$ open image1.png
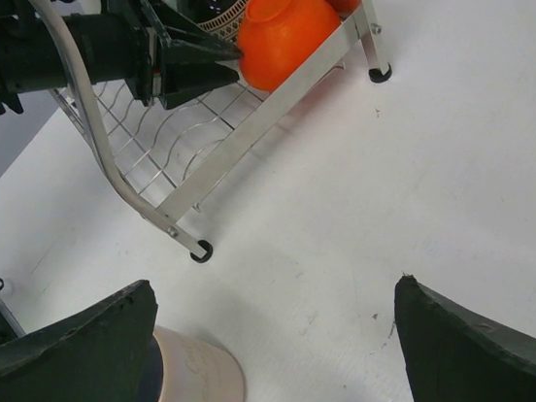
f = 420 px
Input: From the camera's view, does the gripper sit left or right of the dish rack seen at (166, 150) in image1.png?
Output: right
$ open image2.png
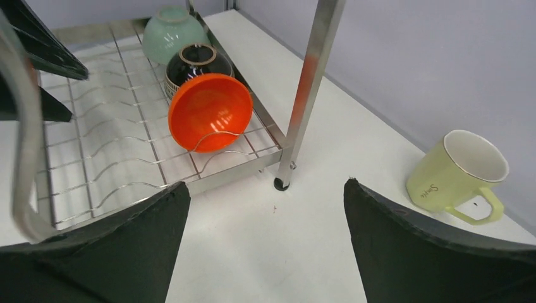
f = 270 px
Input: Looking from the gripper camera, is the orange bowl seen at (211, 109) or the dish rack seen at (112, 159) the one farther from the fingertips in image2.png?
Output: the dish rack
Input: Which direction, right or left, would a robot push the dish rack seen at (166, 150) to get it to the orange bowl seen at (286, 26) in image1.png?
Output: right
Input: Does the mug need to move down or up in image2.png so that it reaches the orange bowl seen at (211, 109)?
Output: up
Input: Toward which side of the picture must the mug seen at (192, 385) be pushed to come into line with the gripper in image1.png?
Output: right
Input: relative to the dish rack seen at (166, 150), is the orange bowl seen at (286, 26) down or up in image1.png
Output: up
